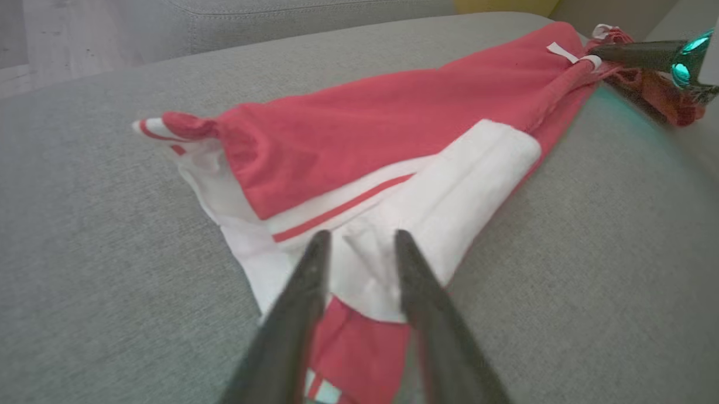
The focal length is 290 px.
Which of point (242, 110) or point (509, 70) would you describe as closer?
point (242, 110)

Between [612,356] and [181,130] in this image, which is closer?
[181,130]

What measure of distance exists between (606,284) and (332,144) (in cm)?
18.9

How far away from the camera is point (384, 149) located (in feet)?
0.566

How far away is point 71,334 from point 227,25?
15.45 inches

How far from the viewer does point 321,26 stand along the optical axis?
1.442ft

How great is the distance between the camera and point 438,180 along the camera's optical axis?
0.144 metres

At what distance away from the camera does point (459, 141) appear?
163 mm

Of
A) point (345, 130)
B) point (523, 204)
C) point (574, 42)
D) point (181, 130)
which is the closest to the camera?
point (181, 130)

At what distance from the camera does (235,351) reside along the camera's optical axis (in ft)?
0.373

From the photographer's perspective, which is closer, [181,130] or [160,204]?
[181,130]

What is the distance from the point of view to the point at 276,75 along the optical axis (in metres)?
0.236

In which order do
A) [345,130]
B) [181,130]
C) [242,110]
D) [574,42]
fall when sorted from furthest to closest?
[574,42] → [345,130] → [242,110] → [181,130]

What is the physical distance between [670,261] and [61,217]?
38.3 cm

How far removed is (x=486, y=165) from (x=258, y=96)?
0.164 m

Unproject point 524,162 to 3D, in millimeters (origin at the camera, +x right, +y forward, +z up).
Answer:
(94, 162, 22)

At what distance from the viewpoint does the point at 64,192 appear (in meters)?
0.142

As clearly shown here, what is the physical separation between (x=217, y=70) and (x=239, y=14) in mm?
204

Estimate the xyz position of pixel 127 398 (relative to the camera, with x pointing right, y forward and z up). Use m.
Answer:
(-0.086, 0.098, -0.073)

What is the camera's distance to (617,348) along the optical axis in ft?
0.492

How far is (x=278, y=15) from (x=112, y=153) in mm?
335

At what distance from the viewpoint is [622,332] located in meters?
0.156

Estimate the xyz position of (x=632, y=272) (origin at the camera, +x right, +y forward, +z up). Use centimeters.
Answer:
(18.3, 18.2, -4.7)
